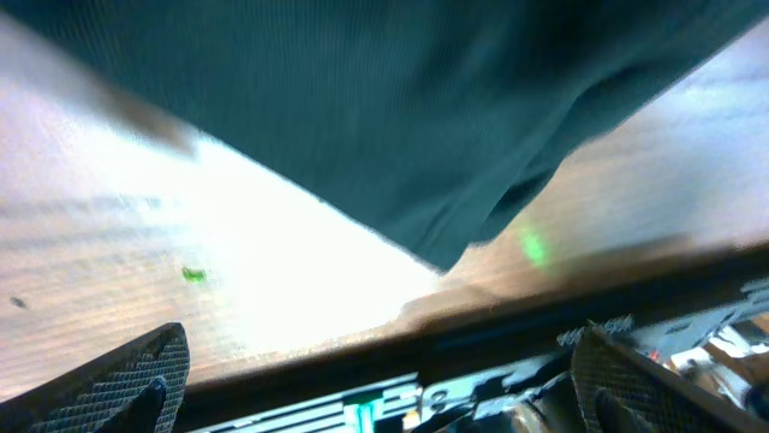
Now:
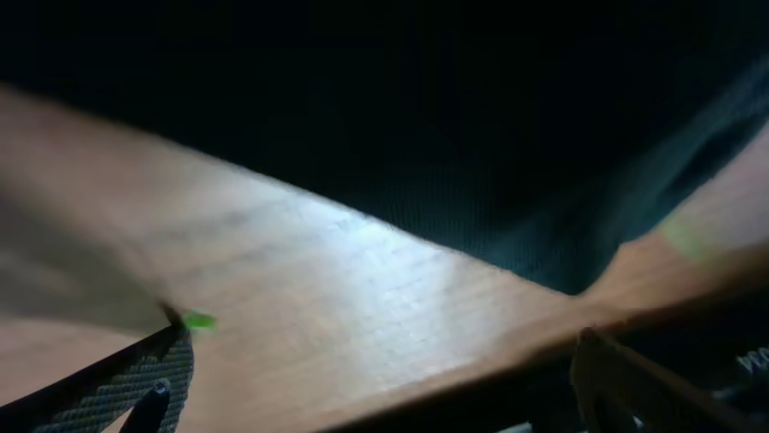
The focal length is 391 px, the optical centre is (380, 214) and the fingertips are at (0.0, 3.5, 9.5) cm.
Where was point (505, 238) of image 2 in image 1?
[403, 220]
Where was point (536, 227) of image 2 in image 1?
[423, 217]
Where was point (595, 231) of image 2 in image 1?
[455, 224]
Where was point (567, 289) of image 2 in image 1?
[441, 264]
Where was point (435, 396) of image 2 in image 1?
[347, 351]
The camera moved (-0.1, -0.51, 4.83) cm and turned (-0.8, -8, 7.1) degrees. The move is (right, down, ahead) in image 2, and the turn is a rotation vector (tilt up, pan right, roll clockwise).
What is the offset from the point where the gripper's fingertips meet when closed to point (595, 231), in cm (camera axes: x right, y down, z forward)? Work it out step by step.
In image 1: (455, 224)
Lens distortion: small
Without the rotation = (455, 224) rotated by (0.8, 8, -7.1) degrees = (514, 206)
Disparity in x = 514 - 595 = -81 px
Pixels from centre = 514 - 380 = 134 px
Depth = (focal length * move right - pixels from centre * move ahead) / disparity = (391 * (-0.1) - 134 * 4.83) / (-81) = (-39.1 - 647.22) / (-81) = -686.32 / (-81) = 8.5 cm
Right of the camera = (x - centre x) * depth / focal length = (595 - 380) * 8.5 / 391 = 4.7 cm
Down from the camera = (y - centre y) * depth / focal length = (231 - 214) * 8.5 / 391 = 0.4 cm
Offset = (right, down, depth) - fingertips = (4.7, 0.4, 8.5) - (0.0, 3.5, 9.5) = (4.7, -3.1, -1.0) cm
Between the fingers? no
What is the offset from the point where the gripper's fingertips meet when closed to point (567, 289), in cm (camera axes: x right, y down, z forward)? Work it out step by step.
In image 1: (441, 264)
Lens distortion: small
Without the rotation = (441, 264) rotated by (0.8, 8, -7.1) degrees = (504, 248)
Disparity in x = 504 - 567 = -63 px
Pixels from centre = 504 - 380 = 124 px
Depth = (focal length * move right - pixels from centre * move ahead) / disparity = (391 * (-0.1) - 124 * 4.83) / (-63) = (-39.1 - 598.92) / (-63) = -638.02 / (-63) = 10.1 cm
Right of the camera = (x - centre x) * depth / focal length = (567 - 380) * 10.1 / 391 = 4.8 cm
Down from the camera = (y - centre y) * depth / focal length = (289 - 214) * 10.1 / 391 = 1.9 cm
Offset = (right, down, depth) - fingertips = (4.8, 1.9, 10.1) - (0.0, 3.5, 9.5) = (4.8, -1.6, 0.6) cm
Between the fingers? maybe
